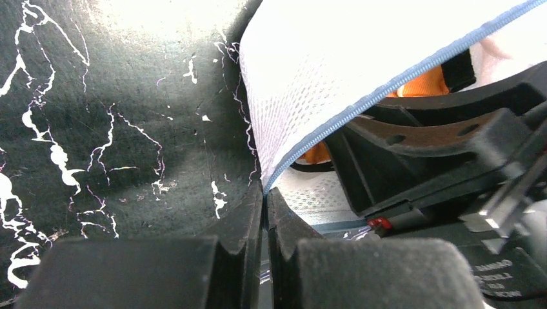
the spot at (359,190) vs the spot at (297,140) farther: the spot at (359,190)
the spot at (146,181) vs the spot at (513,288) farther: the spot at (146,181)
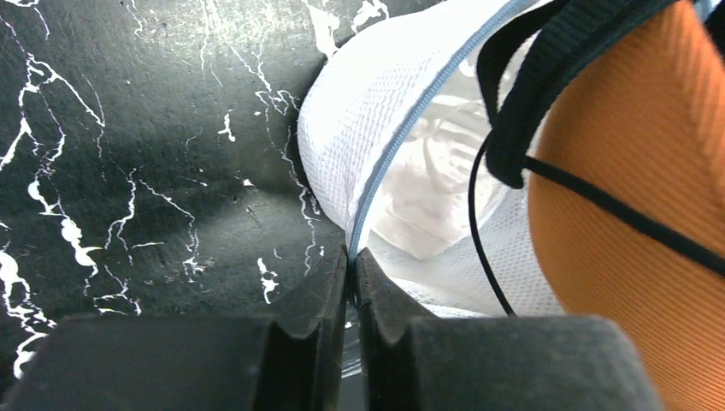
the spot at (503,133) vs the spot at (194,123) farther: the spot at (194,123)
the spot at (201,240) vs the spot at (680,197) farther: the spot at (201,240)
